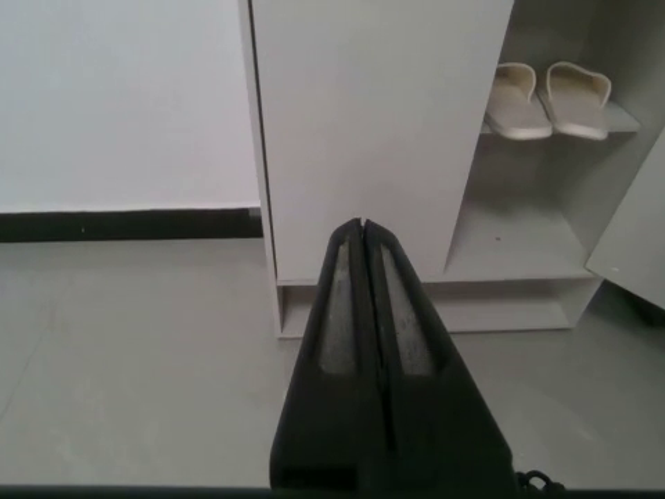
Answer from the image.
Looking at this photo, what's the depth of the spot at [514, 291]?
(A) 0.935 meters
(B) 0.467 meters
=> A
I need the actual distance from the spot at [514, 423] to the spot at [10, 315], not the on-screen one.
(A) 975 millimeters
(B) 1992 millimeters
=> A
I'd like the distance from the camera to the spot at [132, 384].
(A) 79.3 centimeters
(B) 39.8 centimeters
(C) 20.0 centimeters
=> A
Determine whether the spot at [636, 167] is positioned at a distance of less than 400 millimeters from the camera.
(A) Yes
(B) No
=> B
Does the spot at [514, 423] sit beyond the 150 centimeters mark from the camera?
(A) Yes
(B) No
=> B
